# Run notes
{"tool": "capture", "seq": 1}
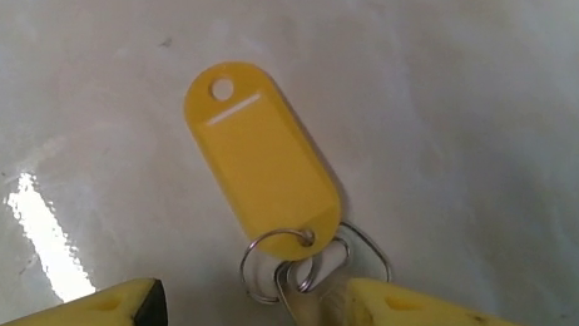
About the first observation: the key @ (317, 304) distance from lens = 0.108 metres.
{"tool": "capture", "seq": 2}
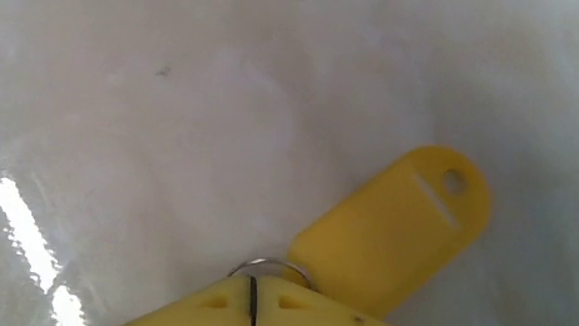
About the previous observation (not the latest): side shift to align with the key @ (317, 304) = Right by 0.014 metres.
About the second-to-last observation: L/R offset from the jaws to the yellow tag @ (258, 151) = Right by 0.001 metres.
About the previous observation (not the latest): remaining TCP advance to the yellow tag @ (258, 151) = 0.026 metres.
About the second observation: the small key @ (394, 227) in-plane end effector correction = Right by 0.029 metres / up by 0.008 metres.
